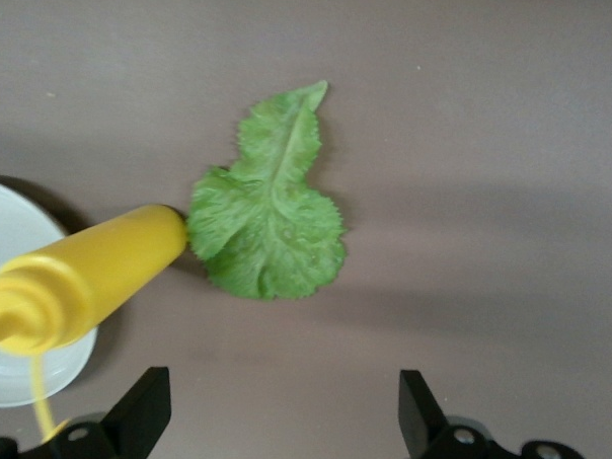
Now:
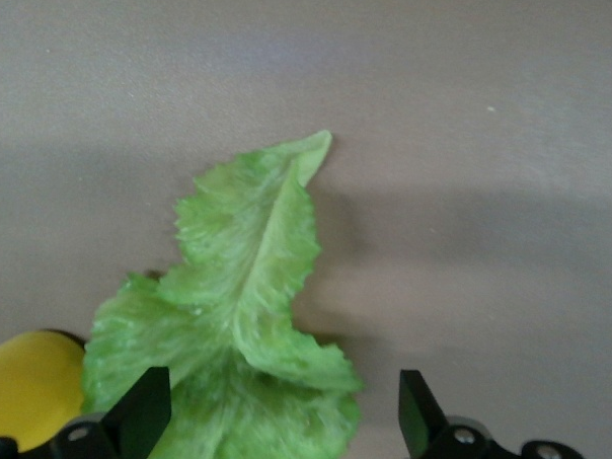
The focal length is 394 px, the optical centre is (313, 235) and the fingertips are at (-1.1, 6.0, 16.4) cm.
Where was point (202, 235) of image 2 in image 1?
[253, 141]
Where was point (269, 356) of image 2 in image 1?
[293, 206]
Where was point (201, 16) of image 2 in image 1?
[251, 12]
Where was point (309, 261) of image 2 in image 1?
[315, 151]
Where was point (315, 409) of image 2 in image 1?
[317, 248]
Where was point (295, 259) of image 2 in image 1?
[307, 151]
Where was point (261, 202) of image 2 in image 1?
[287, 123]
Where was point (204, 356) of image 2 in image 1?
[253, 214]
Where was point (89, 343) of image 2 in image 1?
[190, 203]
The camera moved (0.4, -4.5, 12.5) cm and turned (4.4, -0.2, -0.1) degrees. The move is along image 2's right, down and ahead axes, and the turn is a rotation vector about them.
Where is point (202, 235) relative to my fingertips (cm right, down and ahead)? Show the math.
Match in image 1: (253, 141)
Lens distortion: small
Without the rotation = (253, 141) rotated by (-4.4, 0.2, 0.1) degrees = (255, 172)
Shift in y = 172 − 235 = -63 px
Pixels from centre = 172 − 235 = -63 px
Depth = (focal length × move down − pixels from centre × move ahead) / shift = (394 × (-4.5) − (-63) × 12.5) / (-63) = (-1773 − (-787.5)) / (-63) = -985.5 / (-63) = 15.6 cm
Right of the camera = (x − centre x) × depth / focal length = (202 − 313) × 15.6 / 394 = -4.4 cm
Down from the camera = (y − centre y) × depth / focal length = (235 − 235) × 15.6 / 394 = 0.0 cm
From the fingertips = (right, down, depth) − fingertips = (-4.4, 0.0, 15.6) − (-1.1, 6.0, 16.4) = (-3.3, -6.0, -0.8) cm
Between the fingers? no
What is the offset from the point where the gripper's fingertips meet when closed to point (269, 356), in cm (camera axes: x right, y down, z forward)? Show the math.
Match in image 1: (293, 206)
Lens distortion: small
Without the rotation = (293, 206) rotated by (-4.4, 0.2, 0.1) degrees = (294, 236)
Shift in y = 236 − 356 = -120 px
Pixels from centre = 236 − 235 = 1 px
Depth = (focal length × move down − pixels from centre × move ahead) / shift = (394 × (-4.5) − 1 × 12.5) / (-120) = (-1773 − 12.5) / (-120) = -1785.5 / (-120) = 14.9 cm
Right of the camera = (x − centre x) × depth / focal length = (269 − 313) × 14.9 / 394 = -1.7 cm
Down from the camera = (y − centre y) × depth / focal length = (356 − 235) × 14.9 / 394 = 4.6 cm
From the fingertips = (right, down, depth) − fingertips = (-1.7, 4.6, 14.9) − (-1.1, 6.0, 16.4) = (-0.6, -1.4, -1.5) cm
Between the fingers? maybe
